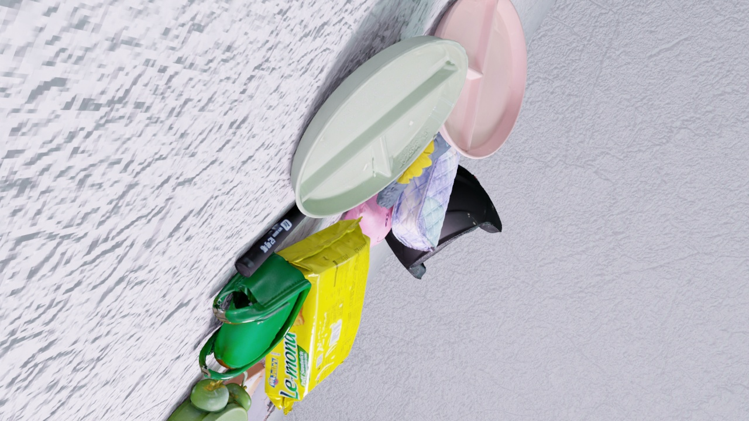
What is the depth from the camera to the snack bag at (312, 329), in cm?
72.6
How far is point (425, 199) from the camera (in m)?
0.914
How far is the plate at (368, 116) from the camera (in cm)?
55.1
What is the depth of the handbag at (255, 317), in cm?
58.7
